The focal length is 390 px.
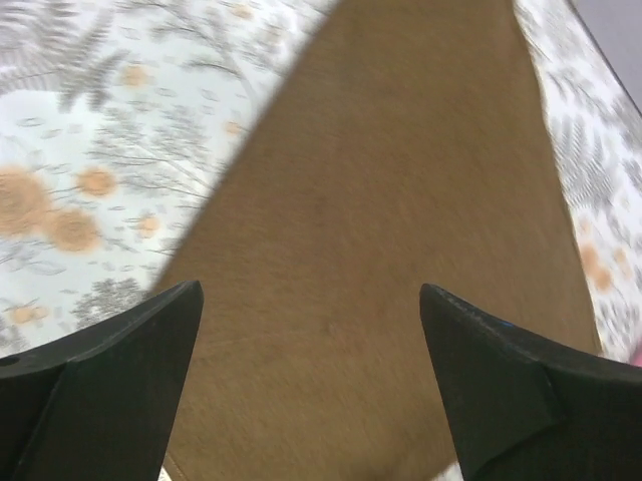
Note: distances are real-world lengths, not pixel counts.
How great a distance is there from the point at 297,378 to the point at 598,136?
43.0cm

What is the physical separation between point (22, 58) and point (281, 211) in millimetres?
205

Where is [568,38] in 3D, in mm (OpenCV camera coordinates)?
(274, -221, 417)

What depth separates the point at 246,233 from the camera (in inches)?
12.62

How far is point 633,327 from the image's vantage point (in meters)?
0.50

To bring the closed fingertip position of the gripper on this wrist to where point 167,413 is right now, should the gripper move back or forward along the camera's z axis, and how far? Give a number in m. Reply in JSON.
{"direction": "back", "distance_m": 0.033}

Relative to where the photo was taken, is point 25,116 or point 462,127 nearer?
point 25,116

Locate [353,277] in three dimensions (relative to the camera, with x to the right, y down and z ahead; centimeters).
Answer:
(3.7, 3.0, 35.7)

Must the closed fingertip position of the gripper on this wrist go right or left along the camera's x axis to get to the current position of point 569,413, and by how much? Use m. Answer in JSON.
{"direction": "right", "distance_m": 0.043}

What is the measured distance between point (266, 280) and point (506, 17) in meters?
0.35

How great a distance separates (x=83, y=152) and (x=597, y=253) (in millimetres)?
542

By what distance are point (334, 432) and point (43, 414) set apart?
34.5cm

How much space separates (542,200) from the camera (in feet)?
1.40

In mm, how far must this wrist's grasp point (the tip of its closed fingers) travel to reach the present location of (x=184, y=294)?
46

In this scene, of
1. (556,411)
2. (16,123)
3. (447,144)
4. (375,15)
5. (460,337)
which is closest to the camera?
(556,411)

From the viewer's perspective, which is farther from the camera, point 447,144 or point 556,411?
point 447,144

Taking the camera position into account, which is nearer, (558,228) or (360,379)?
(360,379)

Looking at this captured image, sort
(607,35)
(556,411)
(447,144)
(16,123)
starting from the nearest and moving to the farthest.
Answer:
(556,411) < (16,123) < (447,144) < (607,35)

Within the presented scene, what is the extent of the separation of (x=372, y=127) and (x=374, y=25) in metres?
0.09

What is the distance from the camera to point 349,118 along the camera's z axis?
341 mm

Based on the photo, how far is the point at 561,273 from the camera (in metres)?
0.45

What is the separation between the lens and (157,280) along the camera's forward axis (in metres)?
0.30

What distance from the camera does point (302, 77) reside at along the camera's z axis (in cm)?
32.4

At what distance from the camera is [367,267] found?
36.1 centimetres

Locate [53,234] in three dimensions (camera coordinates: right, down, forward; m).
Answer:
(-0.183, -0.006, 0.275)

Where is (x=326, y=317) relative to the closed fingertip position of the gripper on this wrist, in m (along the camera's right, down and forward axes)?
(0.013, 0.047, 0.203)

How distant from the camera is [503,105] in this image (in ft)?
1.30
